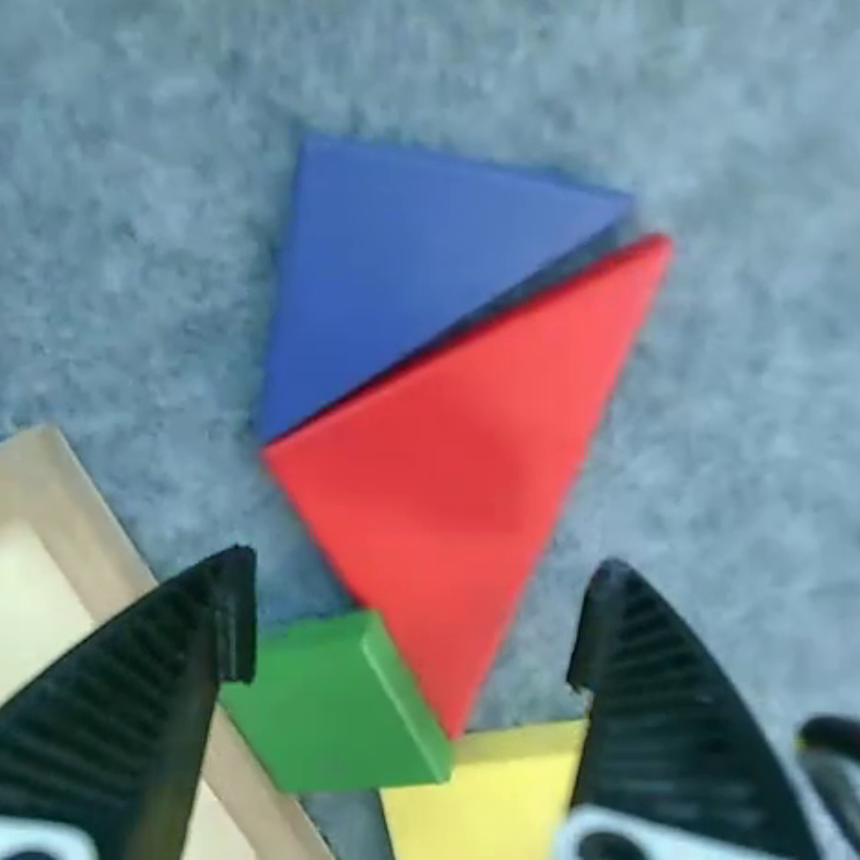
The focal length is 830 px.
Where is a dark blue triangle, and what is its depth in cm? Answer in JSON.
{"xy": [408, 265], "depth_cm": 11.9}
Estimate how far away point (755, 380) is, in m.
0.132
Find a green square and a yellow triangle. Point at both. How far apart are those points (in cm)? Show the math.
Green square: at (334, 705), depth ~ 14.5 cm
Yellow triangle: at (482, 796), depth ~ 15.7 cm
Difference across the image ~ 3.5 cm
Depth difference = 15.7 - 14.5 = 1.2 cm
Straight-line distance = sqrt(difference across the image**2 + depth difference**2) = sqrt(3.5**2 + 1.2**2) = 3.7 cm
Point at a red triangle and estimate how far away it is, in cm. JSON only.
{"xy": [475, 455], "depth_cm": 12.9}
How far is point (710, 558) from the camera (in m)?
0.143
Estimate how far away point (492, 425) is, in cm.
12.7
